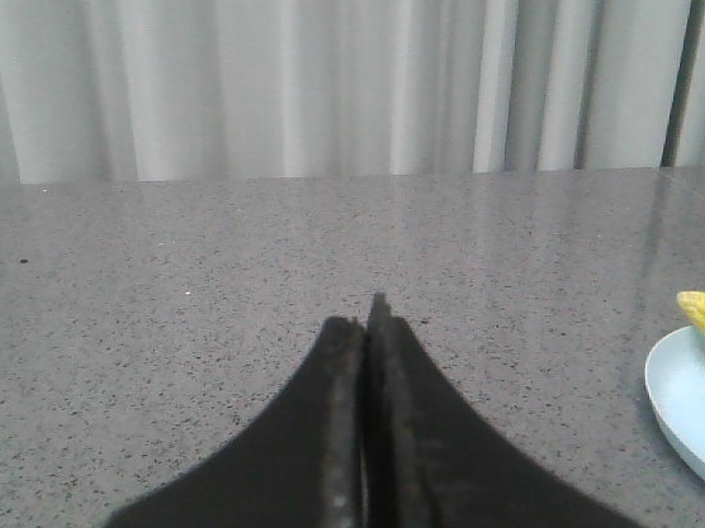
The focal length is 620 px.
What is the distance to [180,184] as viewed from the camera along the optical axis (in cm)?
74.5

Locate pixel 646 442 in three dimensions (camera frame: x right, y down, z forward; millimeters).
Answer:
(162, 98, 351)

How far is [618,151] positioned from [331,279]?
480 mm

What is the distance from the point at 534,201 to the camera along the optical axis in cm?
68.3

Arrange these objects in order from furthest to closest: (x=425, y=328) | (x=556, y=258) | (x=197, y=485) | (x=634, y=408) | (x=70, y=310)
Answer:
(x=556, y=258)
(x=70, y=310)
(x=425, y=328)
(x=634, y=408)
(x=197, y=485)

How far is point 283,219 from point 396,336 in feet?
1.781

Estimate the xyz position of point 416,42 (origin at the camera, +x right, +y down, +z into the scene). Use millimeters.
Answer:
(74, -257, 705)

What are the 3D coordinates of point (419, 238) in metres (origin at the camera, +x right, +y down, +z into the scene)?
(0.064, -0.025, 0.599)

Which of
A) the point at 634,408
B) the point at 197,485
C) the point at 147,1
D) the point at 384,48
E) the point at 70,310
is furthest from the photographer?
the point at 384,48

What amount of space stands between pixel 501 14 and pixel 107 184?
50.3 cm

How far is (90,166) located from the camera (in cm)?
75.9

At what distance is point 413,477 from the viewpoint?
7.4cm

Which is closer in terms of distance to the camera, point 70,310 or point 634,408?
point 634,408

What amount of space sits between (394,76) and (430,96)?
53 mm

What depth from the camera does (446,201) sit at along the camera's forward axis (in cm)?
68.6

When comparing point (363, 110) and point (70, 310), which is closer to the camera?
point (70, 310)

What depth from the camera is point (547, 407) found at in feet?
1.239

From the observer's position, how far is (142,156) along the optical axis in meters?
0.744

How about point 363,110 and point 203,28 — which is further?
point 363,110

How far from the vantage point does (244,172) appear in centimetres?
77.7

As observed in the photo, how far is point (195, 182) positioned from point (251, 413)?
43.8 cm

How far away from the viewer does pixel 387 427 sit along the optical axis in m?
0.090

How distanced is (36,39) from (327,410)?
2.409 feet
